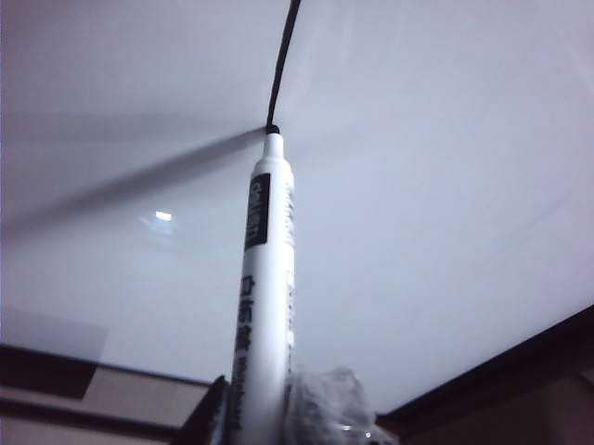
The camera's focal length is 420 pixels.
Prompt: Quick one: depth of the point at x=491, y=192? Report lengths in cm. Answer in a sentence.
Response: The estimated depth of the point at x=491, y=192 from the camera is 17.8 cm.

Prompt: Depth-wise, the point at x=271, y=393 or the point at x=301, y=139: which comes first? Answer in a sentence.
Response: Between the point at x=271, y=393 and the point at x=301, y=139, the one more in the foreground is the point at x=271, y=393.

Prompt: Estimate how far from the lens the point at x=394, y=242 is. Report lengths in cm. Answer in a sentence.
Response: In camera coordinates, the point at x=394, y=242 has a depth of 21.3 cm.

